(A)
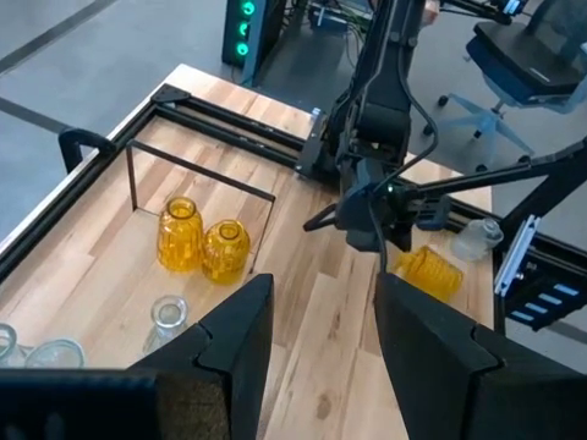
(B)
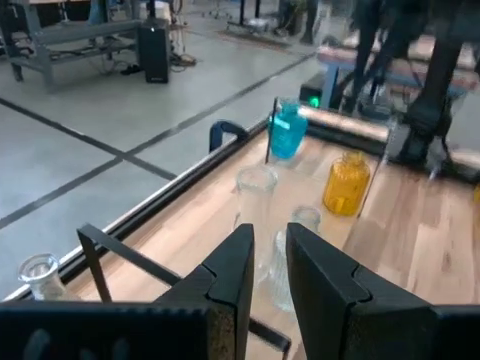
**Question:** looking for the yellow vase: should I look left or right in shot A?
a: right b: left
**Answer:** b: left

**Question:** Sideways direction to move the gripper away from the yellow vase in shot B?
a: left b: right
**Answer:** a: left

